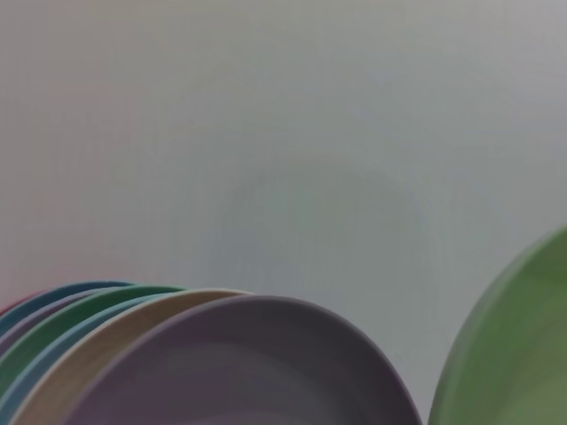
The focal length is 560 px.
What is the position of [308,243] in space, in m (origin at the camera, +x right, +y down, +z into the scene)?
(0.019, 0.024, 0.428)

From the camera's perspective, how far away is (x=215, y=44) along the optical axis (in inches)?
16.57

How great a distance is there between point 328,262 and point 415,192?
9.5cm

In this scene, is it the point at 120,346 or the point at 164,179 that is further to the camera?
the point at 164,179

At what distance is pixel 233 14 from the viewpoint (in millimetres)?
427

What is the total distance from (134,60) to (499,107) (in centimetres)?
30.7

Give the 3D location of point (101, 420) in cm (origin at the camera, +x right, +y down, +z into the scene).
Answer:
(-6.0, 6.9, 18.8)

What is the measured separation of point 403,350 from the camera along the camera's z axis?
44.0cm

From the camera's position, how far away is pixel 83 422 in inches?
7.19

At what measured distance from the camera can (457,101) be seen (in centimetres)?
48.3

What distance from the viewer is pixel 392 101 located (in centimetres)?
46.5

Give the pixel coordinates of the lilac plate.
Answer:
(241, 373)

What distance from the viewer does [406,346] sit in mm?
441

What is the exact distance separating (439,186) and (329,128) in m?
0.105

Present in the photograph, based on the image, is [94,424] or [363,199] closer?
[94,424]

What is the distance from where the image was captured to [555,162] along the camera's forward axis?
50.1cm

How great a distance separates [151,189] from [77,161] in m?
0.051
